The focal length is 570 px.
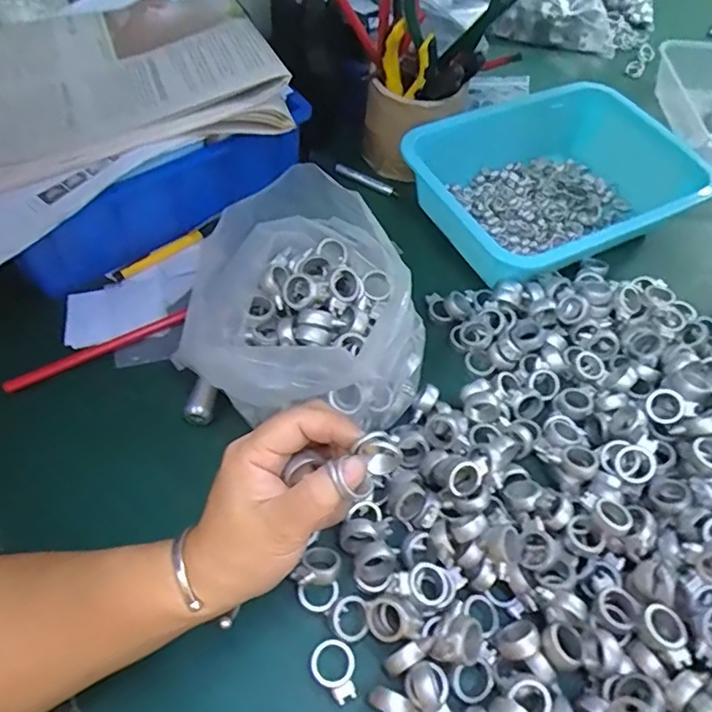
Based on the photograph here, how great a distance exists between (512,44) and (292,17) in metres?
0.41

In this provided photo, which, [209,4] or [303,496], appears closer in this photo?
[303,496]

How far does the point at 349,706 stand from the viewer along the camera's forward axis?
33.8 centimetres

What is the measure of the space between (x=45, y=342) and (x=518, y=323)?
1.437 ft

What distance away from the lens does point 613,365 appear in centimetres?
48.7

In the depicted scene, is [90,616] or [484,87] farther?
[484,87]

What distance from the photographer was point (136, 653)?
30.4cm

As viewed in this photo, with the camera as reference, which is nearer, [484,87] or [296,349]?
[296,349]

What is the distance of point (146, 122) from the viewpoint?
45.4cm

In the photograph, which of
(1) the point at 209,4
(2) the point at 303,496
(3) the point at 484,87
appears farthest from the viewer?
(3) the point at 484,87

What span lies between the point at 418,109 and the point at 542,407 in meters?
0.30

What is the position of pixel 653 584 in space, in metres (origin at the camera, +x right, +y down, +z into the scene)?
(0.186, 0.143, 0.355)

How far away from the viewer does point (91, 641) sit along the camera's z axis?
29.1 centimetres

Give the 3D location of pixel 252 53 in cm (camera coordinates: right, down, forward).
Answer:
(-8.3, -24.3, 45.7)

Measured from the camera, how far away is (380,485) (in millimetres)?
410

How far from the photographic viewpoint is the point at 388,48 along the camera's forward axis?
49.4 centimetres

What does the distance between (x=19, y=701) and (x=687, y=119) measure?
31.39 inches

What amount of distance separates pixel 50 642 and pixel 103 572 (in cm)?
3.9

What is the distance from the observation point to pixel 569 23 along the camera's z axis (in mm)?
746

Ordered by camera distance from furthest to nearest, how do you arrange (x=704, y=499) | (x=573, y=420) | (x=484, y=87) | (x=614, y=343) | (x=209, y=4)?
(x=484, y=87), (x=209, y=4), (x=614, y=343), (x=573, y=420), (x=704, y=499)

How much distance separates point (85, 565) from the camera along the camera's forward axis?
311mm

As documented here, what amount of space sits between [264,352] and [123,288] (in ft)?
0.63

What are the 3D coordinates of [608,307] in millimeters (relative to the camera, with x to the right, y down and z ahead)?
(218, -42, 491)
